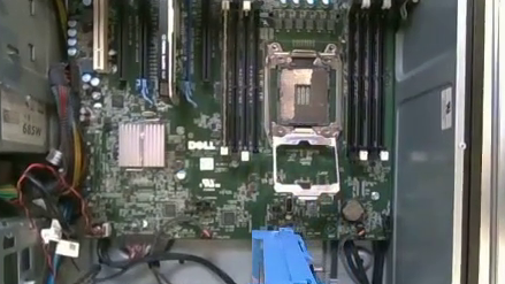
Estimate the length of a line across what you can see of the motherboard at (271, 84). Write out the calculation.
Actual size: about 30.8 cm
Edge pixels: (79, 84), (391, 84)
Size in pixels = 391 - 79 = 312 px
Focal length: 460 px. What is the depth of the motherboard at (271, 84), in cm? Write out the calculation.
Depth = focal length * actual size / size in pixels = 460 * 30.8 / 312 = 45.4 cm
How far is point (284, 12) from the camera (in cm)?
45.0
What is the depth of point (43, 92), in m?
0.41
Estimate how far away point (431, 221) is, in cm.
36.6
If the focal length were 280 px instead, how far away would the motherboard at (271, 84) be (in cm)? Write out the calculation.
Depth = focal length * actual size / size in pixels = 280 * 30.8 / 312 = 27.6 cm
